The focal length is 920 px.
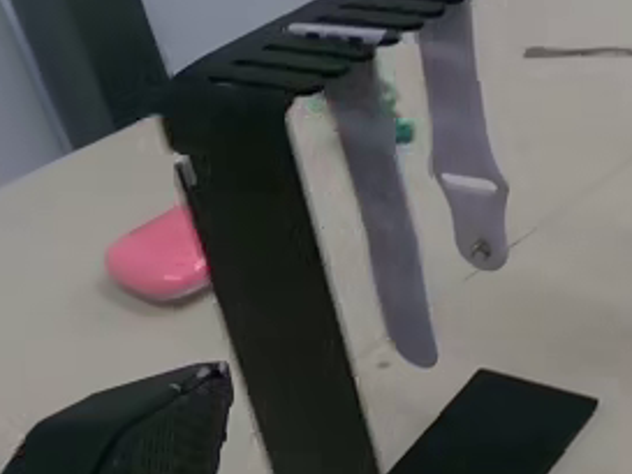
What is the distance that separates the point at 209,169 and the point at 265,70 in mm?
28

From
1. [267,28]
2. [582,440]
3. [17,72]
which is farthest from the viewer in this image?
[17,72]

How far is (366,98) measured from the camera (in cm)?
23.8

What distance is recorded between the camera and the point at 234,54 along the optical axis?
240mm

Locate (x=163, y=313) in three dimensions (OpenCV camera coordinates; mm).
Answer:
(-78, 40, 486)

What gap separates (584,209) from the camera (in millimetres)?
470

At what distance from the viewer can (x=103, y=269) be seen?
54.9cm

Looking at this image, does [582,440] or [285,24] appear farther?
[582,440]

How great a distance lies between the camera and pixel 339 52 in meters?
0.228

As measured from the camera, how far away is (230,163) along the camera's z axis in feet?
0.743

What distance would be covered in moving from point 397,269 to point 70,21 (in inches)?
26.00

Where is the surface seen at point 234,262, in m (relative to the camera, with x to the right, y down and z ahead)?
(-0.021, 0.007, 0.243)

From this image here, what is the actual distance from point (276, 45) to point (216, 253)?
0.184 feet

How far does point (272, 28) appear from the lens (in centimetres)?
25.0

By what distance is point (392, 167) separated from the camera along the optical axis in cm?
24.7

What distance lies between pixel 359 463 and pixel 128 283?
27.2 cm
